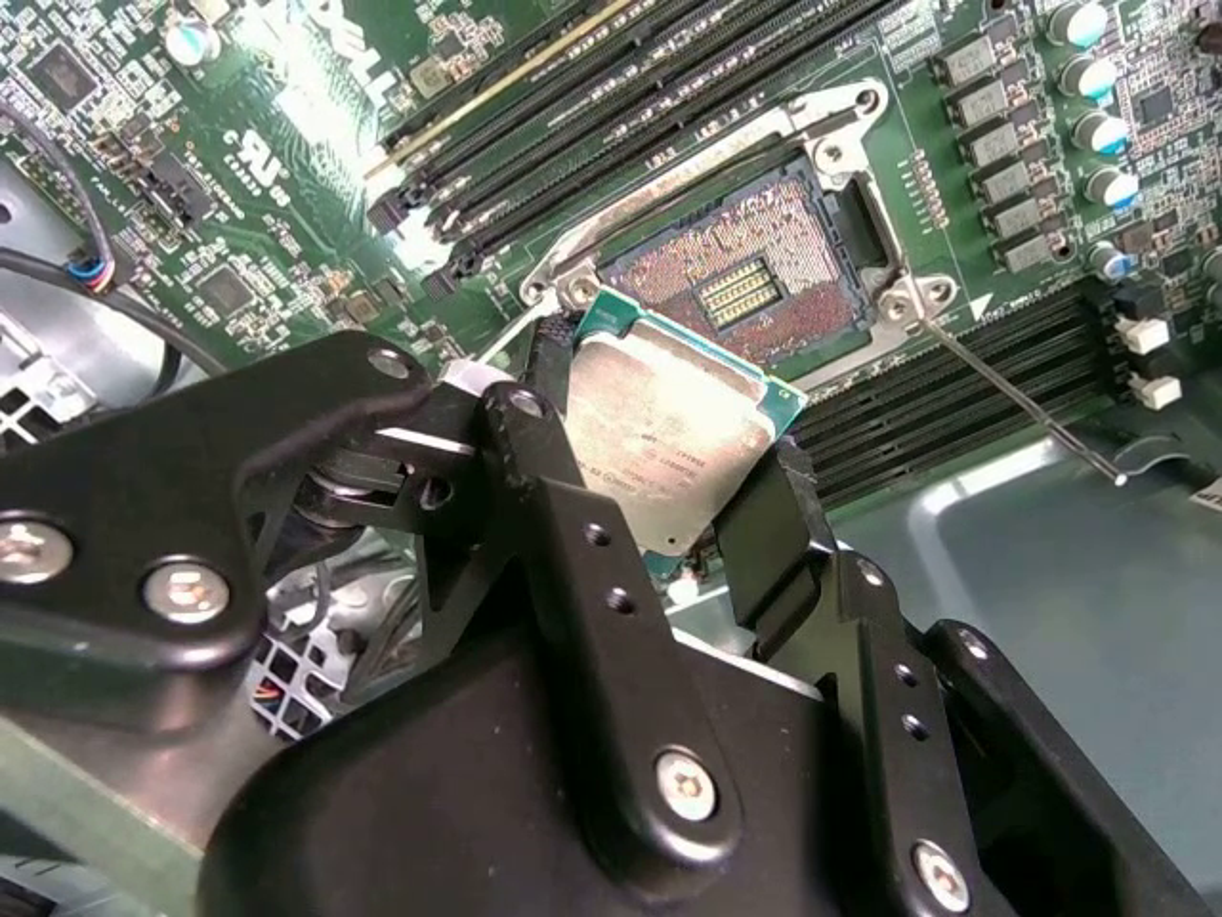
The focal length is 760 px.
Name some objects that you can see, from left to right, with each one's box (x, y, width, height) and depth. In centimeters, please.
- green motherboard: [0, 0, 1222, 369]; 18.7 cm
- silver cylindrical capacitor: [164, 15, 57, 54]; 16.5 cm
- black memory slot: [380, 0, 227, 153]; 17.8 cm
- black memory slot: [407, 0, 309, 191]; 17.0 cm
- black memory slot: [432, 0, 370, 225]; 18.6 cm
- black memory slot: [449, 0, 452, 277]; 18.6 cm
- metal CPU socket: [601, 160, 268, 207]; 20.0 cm
- black memory slot: [790, 285, 337, 221]; 22.7 cm
- silver cylindrical capacitor: [1060, 55, 59, 46]; 16.8 cm
- silver cylindrical capacitor: [1073, 111, 57, 46]; 17.4 cm
- silver cylindrical capacitor: [1085, 166, 55, 44]; 18.2 cm
- silver cylindrical capacitor: [1088, 243, 48, 40]; 19.4 cm

